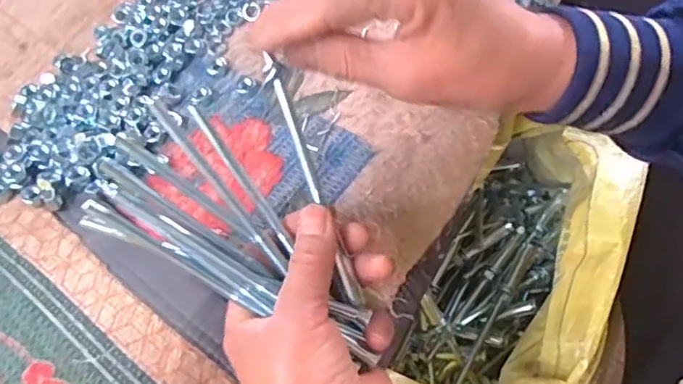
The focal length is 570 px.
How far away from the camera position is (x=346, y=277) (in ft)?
0.936

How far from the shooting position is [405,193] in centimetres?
35.8

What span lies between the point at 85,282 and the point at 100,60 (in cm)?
16.8

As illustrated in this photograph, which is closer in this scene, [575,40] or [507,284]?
[575,40]

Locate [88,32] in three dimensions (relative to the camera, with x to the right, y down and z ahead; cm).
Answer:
(-18.7, -11.8, 42.1)

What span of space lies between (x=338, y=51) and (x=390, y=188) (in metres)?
0.117

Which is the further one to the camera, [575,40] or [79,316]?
[79,316]

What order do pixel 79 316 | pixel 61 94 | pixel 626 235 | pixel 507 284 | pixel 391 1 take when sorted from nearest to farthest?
1. pixel 391 1
2. pixel 79 316
3. pixel 626 235
4. pixel 61 94
5. pixel 507 284

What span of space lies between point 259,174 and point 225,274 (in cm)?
9.5

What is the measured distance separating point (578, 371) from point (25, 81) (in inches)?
16.25

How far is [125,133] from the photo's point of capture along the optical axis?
37.4 cm

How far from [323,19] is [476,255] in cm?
29.8

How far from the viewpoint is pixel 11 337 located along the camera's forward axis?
313 millimetres

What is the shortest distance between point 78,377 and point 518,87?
26.0 centimetres

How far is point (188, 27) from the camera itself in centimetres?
41.4

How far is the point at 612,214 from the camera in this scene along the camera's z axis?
1.179 feet

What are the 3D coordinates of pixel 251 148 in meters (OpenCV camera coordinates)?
(-0.057, -0.027, 0.362)

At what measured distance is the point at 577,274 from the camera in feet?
1.165

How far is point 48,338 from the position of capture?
1.014 feet

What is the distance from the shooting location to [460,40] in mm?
241

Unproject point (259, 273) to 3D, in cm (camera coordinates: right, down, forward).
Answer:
(-4.0, 4.0, 27.7)

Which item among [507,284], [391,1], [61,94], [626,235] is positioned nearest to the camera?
[391,1]

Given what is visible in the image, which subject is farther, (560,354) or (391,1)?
(560,354)
